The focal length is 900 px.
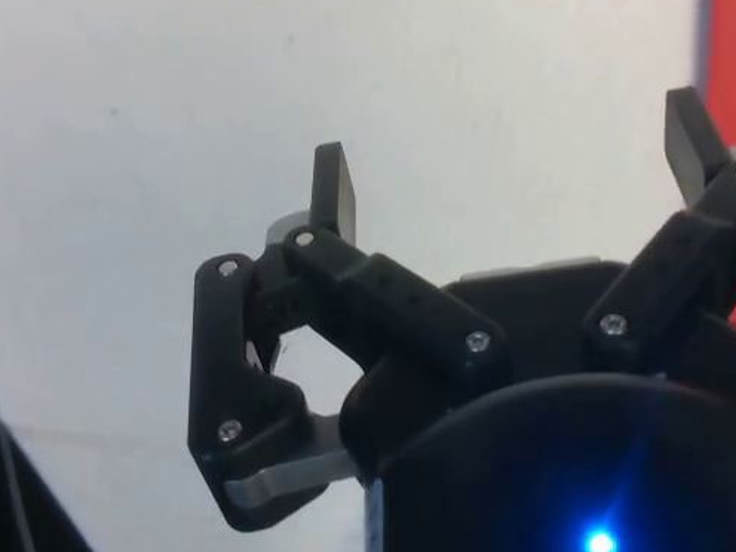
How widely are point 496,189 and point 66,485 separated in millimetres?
460

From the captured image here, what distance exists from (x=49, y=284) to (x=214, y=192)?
0.466 ft

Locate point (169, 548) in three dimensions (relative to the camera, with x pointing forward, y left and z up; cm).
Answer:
(85.0, 18.4, -25.3)

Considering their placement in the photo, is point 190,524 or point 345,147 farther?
point 190,524

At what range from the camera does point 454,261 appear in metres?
0.625

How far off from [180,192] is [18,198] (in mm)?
101

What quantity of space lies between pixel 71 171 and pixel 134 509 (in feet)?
1.208

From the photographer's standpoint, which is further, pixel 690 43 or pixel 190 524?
pixel 190 524

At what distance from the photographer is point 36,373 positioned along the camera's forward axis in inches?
26.94

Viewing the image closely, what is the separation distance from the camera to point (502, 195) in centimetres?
58.8

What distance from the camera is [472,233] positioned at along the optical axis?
1.999 ft

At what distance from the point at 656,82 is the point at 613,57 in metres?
0.034

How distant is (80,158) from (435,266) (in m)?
0.243

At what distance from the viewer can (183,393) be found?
2.318 feet

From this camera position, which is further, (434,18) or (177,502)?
(177,502)

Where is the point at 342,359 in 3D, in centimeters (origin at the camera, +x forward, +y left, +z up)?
(68.8, 2.0, -6.4)

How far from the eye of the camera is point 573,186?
1.921 feet

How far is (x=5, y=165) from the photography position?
0.556m

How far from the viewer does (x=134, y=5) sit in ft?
1.606

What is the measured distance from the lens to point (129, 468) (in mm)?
768

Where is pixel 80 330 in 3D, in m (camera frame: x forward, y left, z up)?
(0.655, 0.207, -0.039)

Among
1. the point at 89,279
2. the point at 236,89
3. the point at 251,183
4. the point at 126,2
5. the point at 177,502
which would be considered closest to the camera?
the point at 126,2

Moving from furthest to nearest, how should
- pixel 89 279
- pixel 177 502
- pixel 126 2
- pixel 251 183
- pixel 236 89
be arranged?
pixel 177 502 > pixel 89 279 > pixel 251 183 > pixel 236 89 > pixel 126 2
